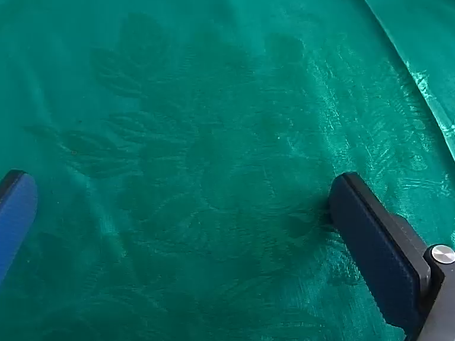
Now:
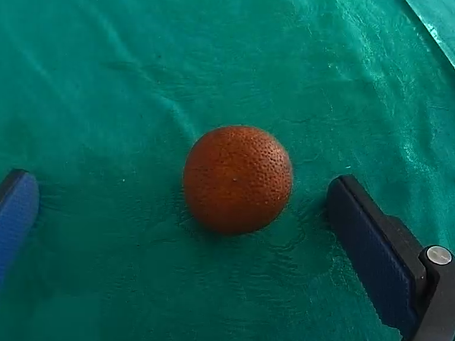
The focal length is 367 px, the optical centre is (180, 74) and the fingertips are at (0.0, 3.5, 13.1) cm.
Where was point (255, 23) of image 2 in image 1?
[196, 79]
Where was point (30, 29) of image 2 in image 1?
out of view
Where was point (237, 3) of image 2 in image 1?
[179, 53]
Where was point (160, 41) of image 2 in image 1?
[83, 102]
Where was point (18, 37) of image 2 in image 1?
out of view
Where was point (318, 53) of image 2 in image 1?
[267, 119]
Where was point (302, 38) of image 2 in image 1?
[250, 100]
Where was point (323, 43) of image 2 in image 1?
[276, 106]
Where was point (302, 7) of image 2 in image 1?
[258, 57]
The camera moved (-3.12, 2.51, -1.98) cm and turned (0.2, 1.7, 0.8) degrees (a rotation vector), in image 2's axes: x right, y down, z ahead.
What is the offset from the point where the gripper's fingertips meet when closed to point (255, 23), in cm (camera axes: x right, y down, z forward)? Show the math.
In image 1: (196, 79)
Lens distortion: small
Without the rotation = (196, 79) rotated by (-0.2, -1.7, -0.8) degrees = (185, 80)
Shift in x = 185 - 255 = -70 px
Pixels from centre = 185 - 180 = 5 px
Depth = (focal length × move right - pixels from centre × move ahead) / shift = (367 × (-3.12) - 5 × (-1.98)) / (-70) = (-1145.04 - (-9.9)) / (-70) = -1135.14 / (-70) = 16.2 cm
Right of the camera = (x - centre x) × depth / focal length = (255 - 180) × 16.2 / 367 = 3.3 cm
Down from the camera = (y - centre y) × depth / focal length = (23 - 74) × 16.2 / 367 = -2.3 cm
From the fingertips = (right, down, depth) - fingertips = (3.3, -2.3, 16.2) - (0.0, 3.5, 13.1) = (3.3, -5.8, 3.1) cm
Would closing now pinch that exact spot? no
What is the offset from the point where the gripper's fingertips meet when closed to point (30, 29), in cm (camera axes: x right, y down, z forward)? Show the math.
In image 1: out of view, so can't triangulate
Depth by eye ≈ 15.4 cm
Right of the camera ≈ -6.7 cm
Down from the camera ≈ -2.0 cm
From the fingertips = (right, down, depth) - fingertips = (-6.7, -2.0, 15.4) - (0.0, 3.5, 13.1) = (-6.7, -5.5, 2.3) cm
Would closing now pinch that exact spot? no
